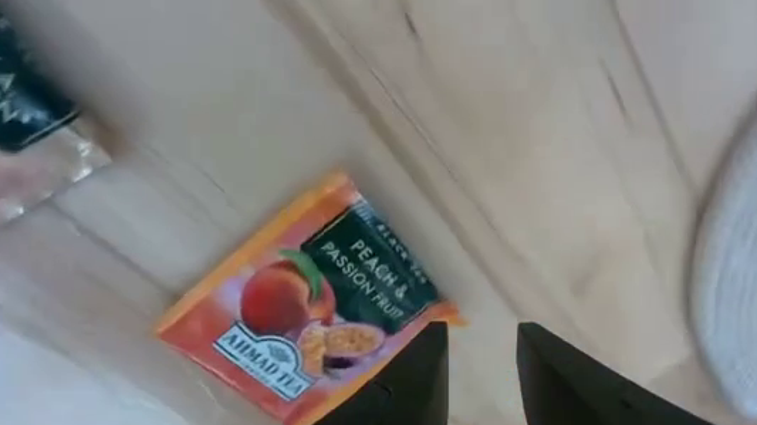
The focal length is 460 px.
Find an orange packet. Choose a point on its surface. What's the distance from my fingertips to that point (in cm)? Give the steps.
Where the fingertips would meet: pixel (484, 338), depth ≈ 10.9 cm
Orange packet: pixel (318, 299), depth ≈ 14.0 cm
Forward = object depth - fingertip depth = 14.0 - 10.9 = 3.1 cm
Right of the fingertips ≈ -4.7 cm
Down from the fingertips ≈ -0.6 cm
Straight-line distance = √(forward² + right² + down²) = √(3.1² + (-4.7)² + (-0.6)²) = 5.7 cm
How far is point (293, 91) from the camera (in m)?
0.119
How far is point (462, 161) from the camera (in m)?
0.135
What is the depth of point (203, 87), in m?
0.115
